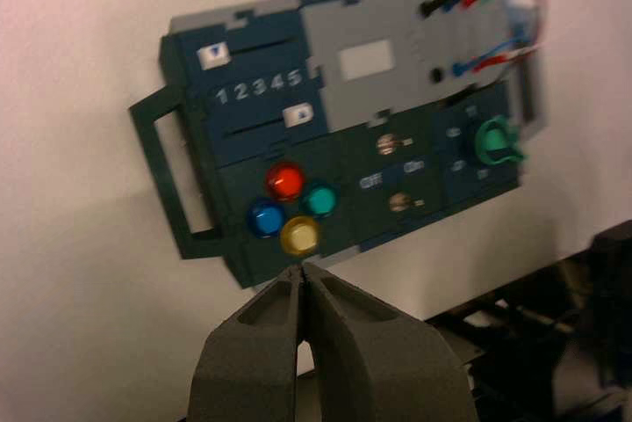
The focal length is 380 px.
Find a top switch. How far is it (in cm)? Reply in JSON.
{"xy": [213, 54], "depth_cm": 28.4}
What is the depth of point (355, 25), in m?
0.319
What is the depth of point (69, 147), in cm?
31.9
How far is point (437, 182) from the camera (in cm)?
36.9
